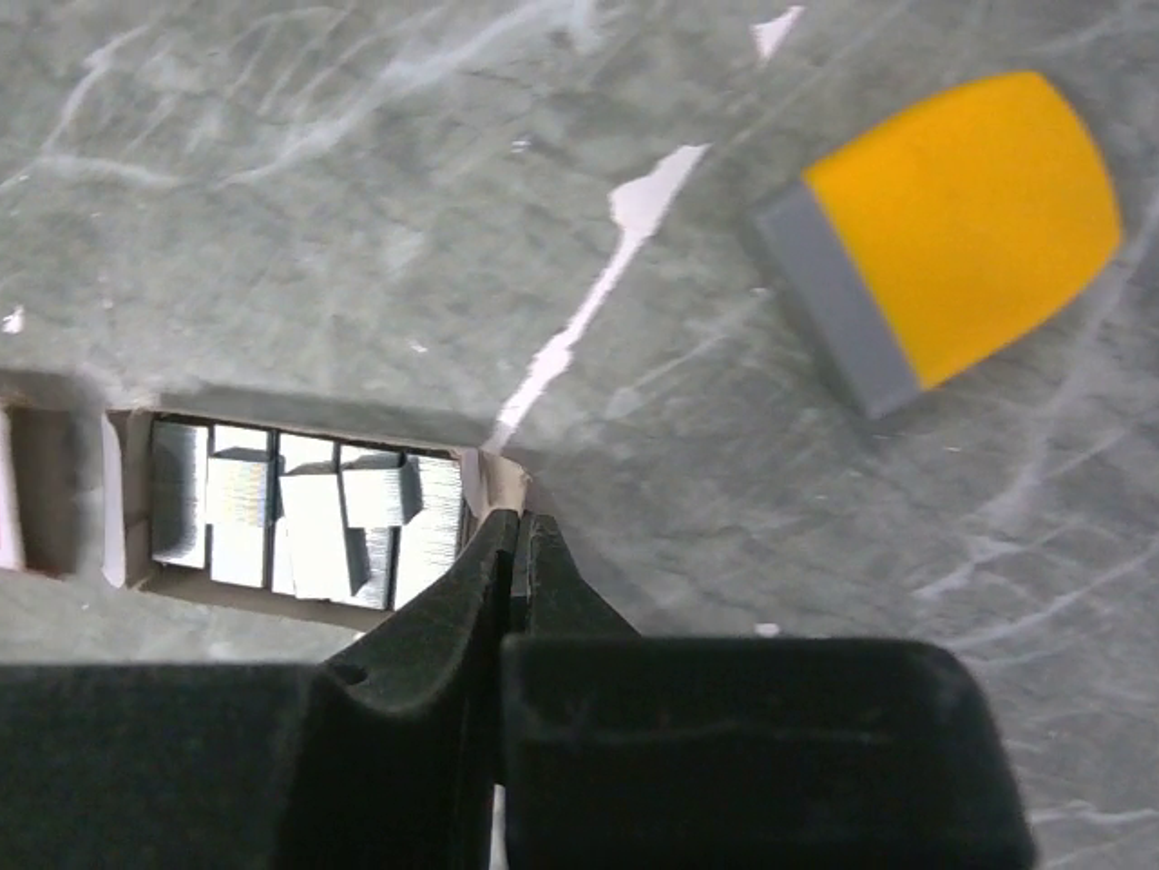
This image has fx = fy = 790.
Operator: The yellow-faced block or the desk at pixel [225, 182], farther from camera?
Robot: The desk, it's more distant.
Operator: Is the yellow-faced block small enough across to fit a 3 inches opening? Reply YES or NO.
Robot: YES.
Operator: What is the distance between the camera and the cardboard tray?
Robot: It's roughly 6.6 inches from the lens.
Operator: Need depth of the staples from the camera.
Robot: The camera is 6.5 inches from the staples.
